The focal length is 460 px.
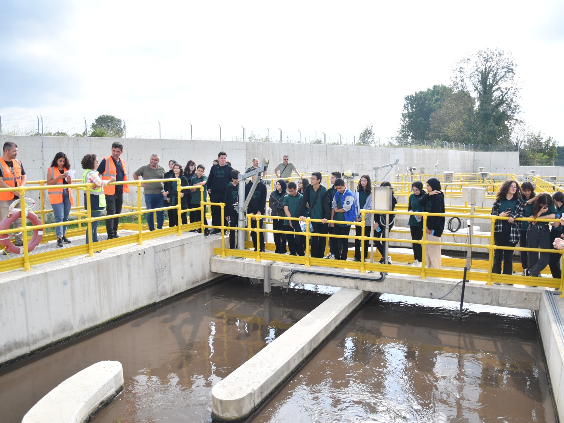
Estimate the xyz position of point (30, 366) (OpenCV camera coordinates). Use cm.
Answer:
(-344, 213, 636)

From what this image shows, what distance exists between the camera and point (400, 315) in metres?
8.29

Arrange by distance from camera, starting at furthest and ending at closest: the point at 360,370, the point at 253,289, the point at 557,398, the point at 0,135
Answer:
the point at 0,135 → the point at 253,289 → the point at 360,370 → the point at 557,398

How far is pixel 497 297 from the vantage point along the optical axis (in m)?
7.52

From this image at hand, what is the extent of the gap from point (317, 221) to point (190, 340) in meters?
3.15

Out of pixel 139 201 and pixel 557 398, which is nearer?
pixel 557 398

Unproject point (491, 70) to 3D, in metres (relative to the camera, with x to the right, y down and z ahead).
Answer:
(25.00, -16.83, 53.99)

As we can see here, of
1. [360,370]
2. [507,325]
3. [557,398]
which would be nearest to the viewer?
[557,398]

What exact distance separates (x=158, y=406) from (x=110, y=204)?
4.67 m

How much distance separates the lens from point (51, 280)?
22.4 feet

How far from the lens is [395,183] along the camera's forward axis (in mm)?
17900

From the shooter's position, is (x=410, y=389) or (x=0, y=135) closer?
(x=410, y=389)

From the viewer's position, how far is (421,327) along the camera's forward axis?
7.70 meters

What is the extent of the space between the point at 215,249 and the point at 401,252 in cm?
421

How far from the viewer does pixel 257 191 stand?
10026mm

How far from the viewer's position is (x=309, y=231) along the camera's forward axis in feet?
29.8

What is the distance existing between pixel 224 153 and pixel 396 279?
460 cm

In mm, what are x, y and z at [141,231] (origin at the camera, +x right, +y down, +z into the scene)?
(-2664, 372, 8748)

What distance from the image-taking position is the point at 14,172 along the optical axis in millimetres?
7941

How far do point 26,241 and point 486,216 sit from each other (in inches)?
276

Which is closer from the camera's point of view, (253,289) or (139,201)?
(139,201)

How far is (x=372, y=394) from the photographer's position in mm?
5523

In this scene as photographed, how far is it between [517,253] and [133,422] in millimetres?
11247
